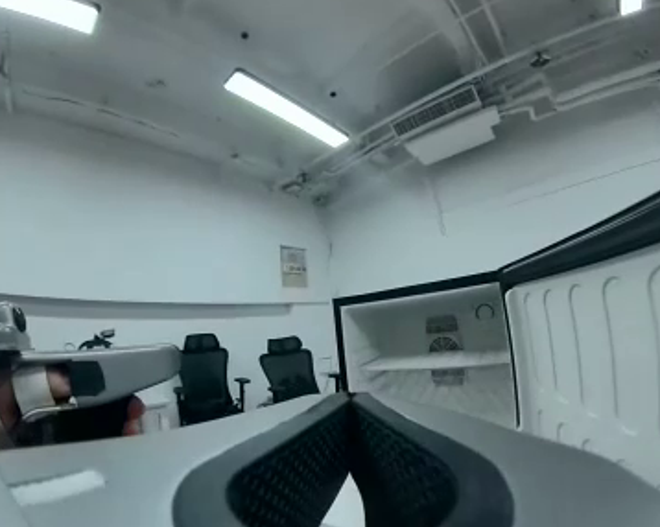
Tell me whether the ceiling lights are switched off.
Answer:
No, they're on.
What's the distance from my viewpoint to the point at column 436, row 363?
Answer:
roughly 2.1 ft
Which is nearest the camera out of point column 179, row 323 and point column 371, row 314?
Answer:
point column 371, row 314
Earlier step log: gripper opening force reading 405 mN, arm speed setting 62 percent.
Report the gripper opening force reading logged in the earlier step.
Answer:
The gripper opening force reading was 405 mN.
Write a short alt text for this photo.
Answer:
A wide-angle view past a gripper's dark fingertips shows an open fridge-like compartment and office chairs in a white room.
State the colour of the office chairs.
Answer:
The office chairs are black.
